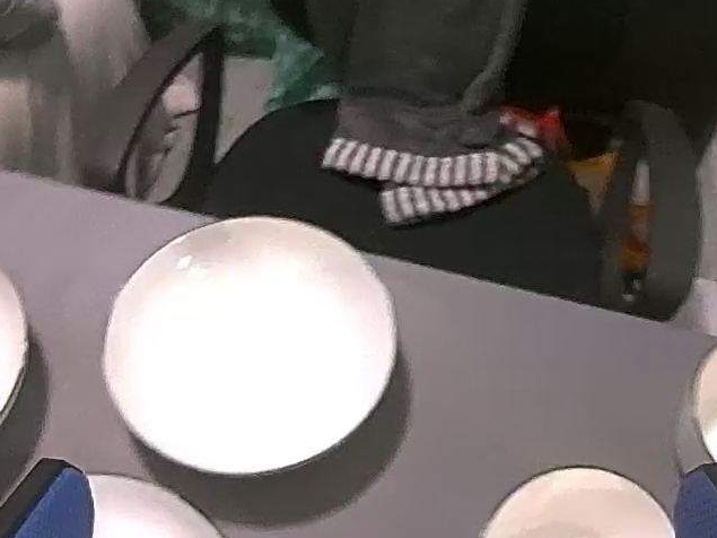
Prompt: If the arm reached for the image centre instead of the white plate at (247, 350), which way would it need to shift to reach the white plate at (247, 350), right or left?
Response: left

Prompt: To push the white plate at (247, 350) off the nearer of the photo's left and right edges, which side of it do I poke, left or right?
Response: right

